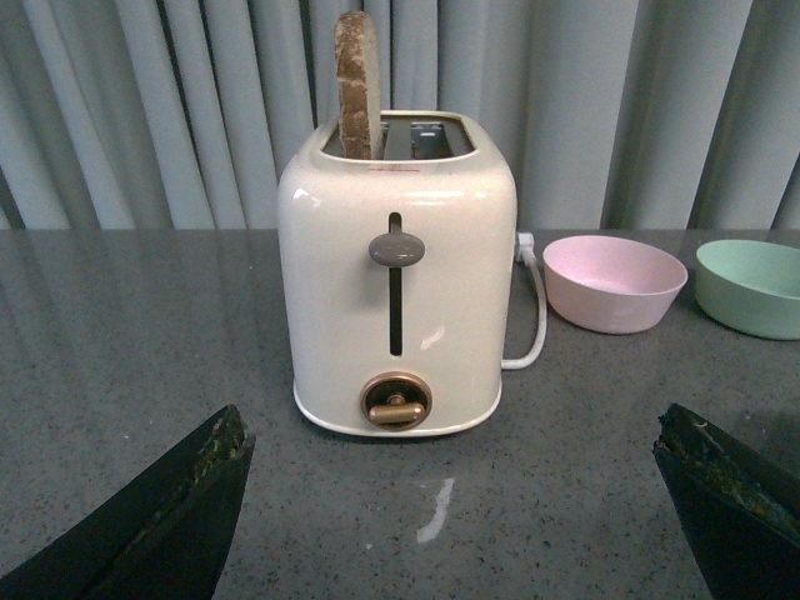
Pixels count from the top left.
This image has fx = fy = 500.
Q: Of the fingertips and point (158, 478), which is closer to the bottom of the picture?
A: point (158, 478)
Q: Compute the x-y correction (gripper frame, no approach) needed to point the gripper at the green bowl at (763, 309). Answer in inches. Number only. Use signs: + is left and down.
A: [-11.0, 5.0]
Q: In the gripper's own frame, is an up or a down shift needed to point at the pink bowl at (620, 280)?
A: down
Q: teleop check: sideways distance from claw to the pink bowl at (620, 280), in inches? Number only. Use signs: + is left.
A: -8.0
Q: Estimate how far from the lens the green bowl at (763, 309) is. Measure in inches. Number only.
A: 15.3
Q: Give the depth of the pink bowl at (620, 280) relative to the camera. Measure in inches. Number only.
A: 18.7
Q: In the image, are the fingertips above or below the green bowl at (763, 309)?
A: below
